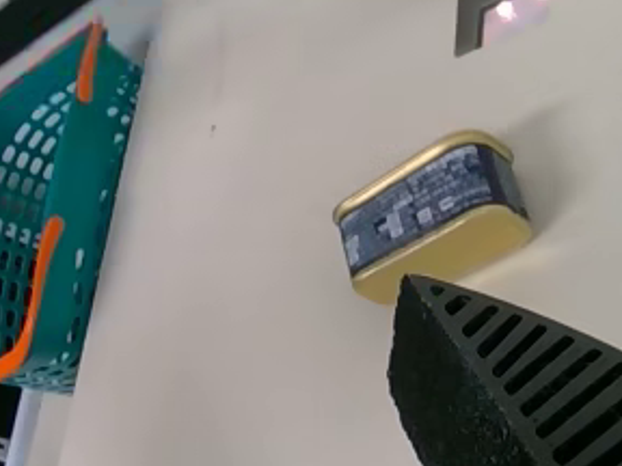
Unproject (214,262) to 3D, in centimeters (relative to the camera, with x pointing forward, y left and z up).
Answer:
(65.7, 7.5, -2.3)

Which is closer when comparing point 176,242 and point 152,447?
point 152,447

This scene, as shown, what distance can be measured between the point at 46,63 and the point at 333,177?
48.9 centimetres

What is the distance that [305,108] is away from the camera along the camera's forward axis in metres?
0.655

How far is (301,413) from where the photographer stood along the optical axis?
1.764 ft

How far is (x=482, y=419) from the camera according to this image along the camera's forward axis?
0.096m

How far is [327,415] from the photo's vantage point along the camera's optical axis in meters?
0.522

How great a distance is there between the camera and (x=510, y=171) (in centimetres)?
48.4

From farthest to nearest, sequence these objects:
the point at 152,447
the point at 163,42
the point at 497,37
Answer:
1. the point at 163,42
2. the point at 152,447
3. the point at 497,37

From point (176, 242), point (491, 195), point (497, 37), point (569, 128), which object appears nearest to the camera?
point (491, 195)

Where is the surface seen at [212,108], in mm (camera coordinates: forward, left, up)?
(743, 86, 106)

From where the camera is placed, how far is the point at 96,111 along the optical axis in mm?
812

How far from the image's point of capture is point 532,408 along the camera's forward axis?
3.63 inches

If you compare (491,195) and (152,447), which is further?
(152,447)

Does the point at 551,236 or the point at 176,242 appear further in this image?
the point at 176,242

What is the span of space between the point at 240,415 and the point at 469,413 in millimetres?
490

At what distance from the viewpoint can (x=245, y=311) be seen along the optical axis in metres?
0.611

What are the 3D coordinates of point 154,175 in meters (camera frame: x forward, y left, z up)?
(0.767, 0.142, 0.052)

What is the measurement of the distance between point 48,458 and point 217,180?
0.998ft

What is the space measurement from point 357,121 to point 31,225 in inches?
21.13

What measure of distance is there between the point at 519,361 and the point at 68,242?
2.280 ft

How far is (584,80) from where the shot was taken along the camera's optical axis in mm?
497

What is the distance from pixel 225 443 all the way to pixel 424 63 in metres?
0.285
